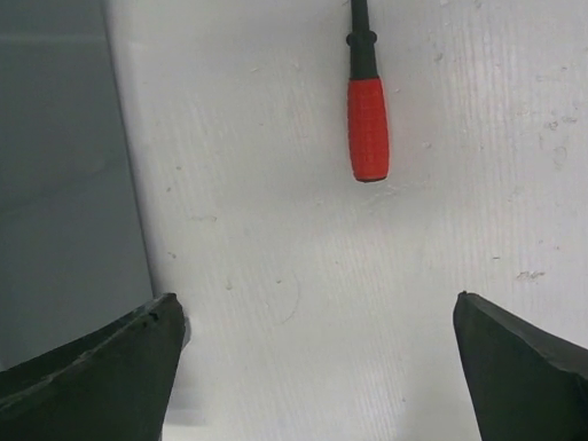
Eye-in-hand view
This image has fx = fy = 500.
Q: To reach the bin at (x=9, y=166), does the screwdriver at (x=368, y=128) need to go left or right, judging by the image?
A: left
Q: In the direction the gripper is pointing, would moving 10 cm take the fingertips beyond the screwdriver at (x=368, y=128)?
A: no
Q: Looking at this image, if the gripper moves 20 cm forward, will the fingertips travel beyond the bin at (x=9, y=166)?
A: yes
